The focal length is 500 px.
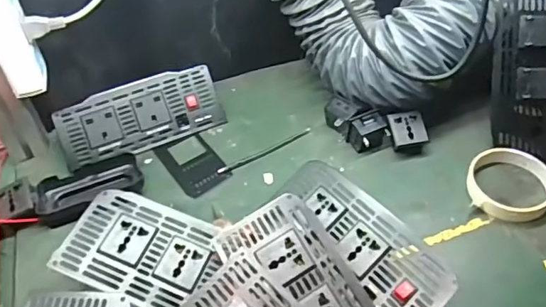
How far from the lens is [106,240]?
1.554 feet

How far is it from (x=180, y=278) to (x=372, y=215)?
7.25 inches

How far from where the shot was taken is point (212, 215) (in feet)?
1.763

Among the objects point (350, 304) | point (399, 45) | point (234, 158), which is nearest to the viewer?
point (350, 304)

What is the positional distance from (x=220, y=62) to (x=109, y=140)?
7.46 inches

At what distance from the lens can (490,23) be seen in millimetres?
540

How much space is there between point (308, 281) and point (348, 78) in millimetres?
245

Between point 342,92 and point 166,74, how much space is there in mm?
219

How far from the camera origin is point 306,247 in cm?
45.0

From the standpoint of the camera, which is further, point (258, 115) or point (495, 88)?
point (258, 115)

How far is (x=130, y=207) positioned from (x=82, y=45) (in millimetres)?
244

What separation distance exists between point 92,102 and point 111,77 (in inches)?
3.41

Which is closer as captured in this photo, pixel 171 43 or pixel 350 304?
pixel 350 304

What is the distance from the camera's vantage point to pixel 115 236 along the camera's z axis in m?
0.476

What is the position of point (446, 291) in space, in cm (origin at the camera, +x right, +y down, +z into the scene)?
(14.4, 11.3, 42.8)

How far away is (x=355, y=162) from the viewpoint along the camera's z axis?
0.574 m

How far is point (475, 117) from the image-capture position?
2.047 feet

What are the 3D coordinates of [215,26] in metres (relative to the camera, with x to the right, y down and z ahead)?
(-0.076, -0.168, 0.655)

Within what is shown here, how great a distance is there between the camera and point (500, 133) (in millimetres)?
561

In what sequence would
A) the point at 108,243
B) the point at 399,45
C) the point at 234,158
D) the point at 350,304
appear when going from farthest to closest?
the point at 234,158 > the point at 399,45 > the point at 108,243 > the point at 350,304

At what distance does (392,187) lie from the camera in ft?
1.790

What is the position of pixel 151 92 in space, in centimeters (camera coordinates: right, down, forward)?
(-14.9, -7.6, 61.6)
